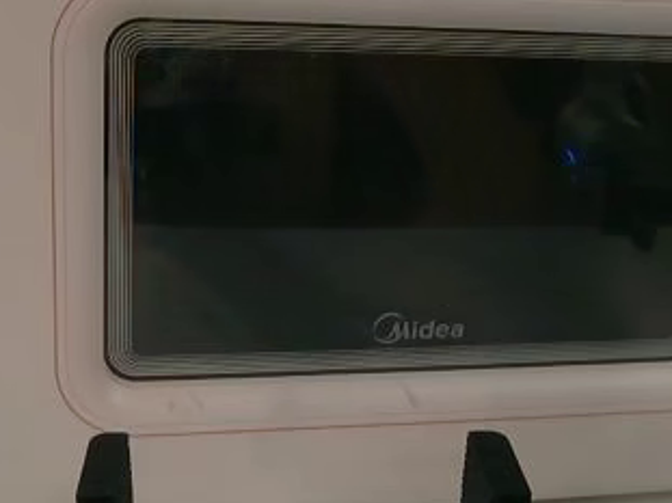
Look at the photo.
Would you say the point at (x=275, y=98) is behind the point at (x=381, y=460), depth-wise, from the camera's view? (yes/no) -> No.
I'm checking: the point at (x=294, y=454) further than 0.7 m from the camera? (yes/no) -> No.
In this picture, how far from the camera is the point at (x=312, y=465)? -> 0.328 m.
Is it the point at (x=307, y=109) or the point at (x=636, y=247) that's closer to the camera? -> The point at (x=307, y=109).
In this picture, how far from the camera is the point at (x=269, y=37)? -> 0.263 m.
